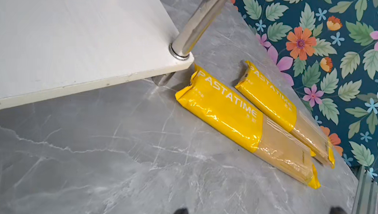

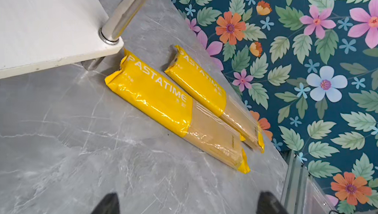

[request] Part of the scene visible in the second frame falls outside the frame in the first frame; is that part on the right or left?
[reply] right
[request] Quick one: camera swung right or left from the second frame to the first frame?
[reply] left
